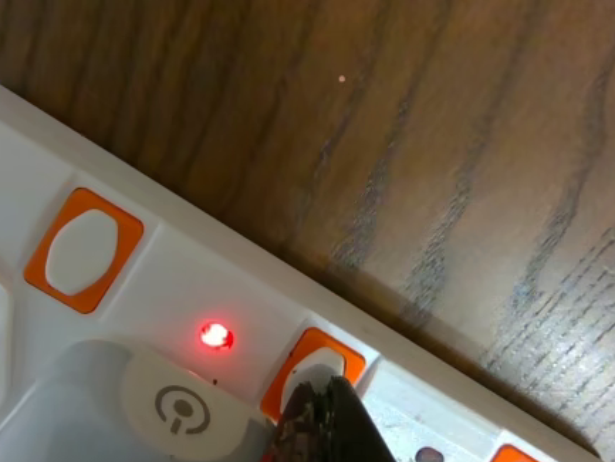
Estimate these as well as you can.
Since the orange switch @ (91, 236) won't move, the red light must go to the left in the image to meet it.
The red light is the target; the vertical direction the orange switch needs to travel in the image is down.
